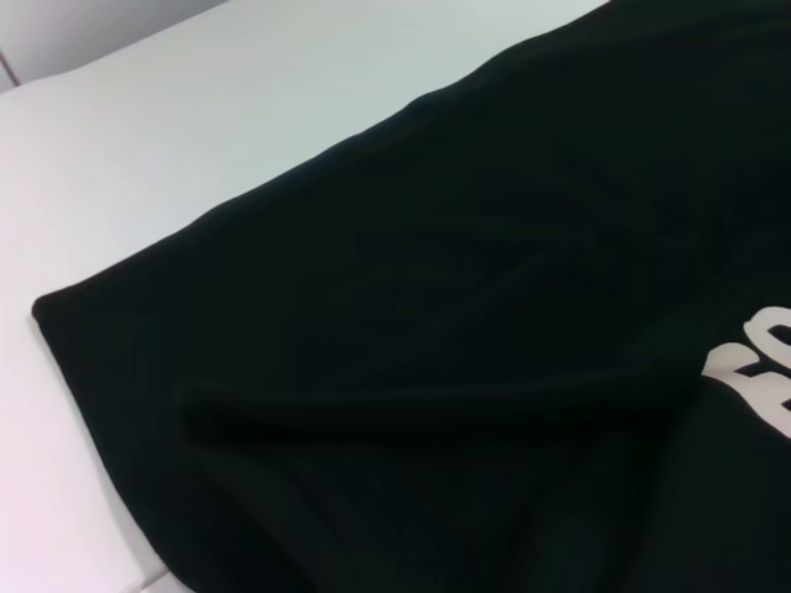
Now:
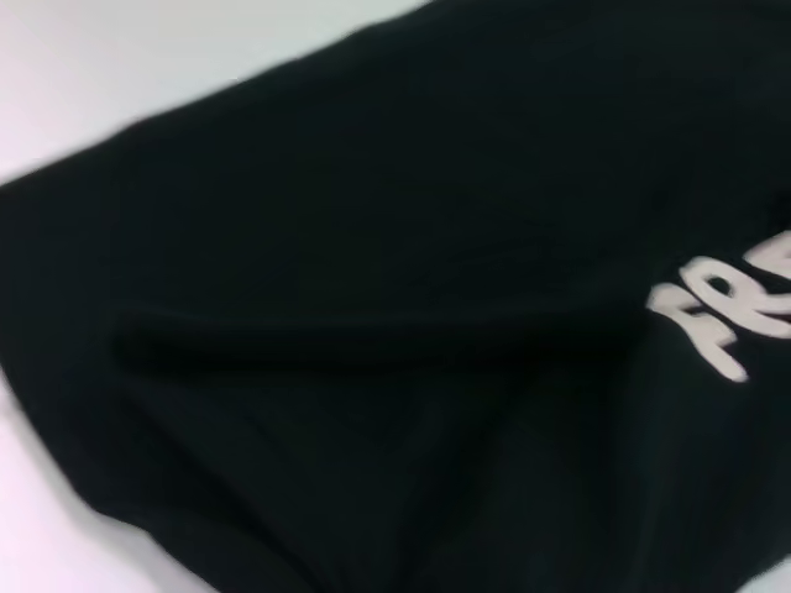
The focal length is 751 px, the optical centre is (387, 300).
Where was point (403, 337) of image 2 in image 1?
[579, 484]
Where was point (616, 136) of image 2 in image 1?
[789, 217]
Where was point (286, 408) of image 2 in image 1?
[454, 575]
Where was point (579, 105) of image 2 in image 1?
[738, 186]
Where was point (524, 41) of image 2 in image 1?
[663, 122]
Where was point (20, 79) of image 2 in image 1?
[157, 223]
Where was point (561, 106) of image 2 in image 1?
[718, 190]
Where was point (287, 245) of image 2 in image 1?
[433, 376]
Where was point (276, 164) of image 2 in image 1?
[411, 287]
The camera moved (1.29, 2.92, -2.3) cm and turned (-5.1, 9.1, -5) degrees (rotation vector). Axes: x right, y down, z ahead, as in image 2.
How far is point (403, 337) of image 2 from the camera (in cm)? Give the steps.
Match in image 1: (579, 484)
Lens distortion: small
With the camera's turn undone = (579, 484) rotated by (5.1, -9.1, 5) degrees = (441, 421)
Parallax in y = 421 − 337 = 84 px
Pixels from centre = 421 − 300 = 121 px
Depth = (focal length × move down − pixels from centre × move ahead) / parallax = (751 × 2.92 − 121 × (-2.3)) / 84 = (2192.92 − (-278.3)) / 84 = 2471.22 / 84 = 29.4 cm
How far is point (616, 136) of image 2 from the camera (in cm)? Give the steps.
Match in image 1: (789, 217)
Lens distortion: small
With the camera's turn undone = (789, 217) rotated by (5.1, -9.1, 5) degrees = (658, 185)
Parallax in y = 185 − 136 = 49 px
Pixels from centre = 185 − 300 = -115 px
Depth = (focal length × move down − pixels from centre × move ahead) / parallax = (751 × 2.92 − (-115) × (-2.3)) / 49 = (2192.92 − 264.5) / 49 = 1928.42 / 49 = 39.4 cm
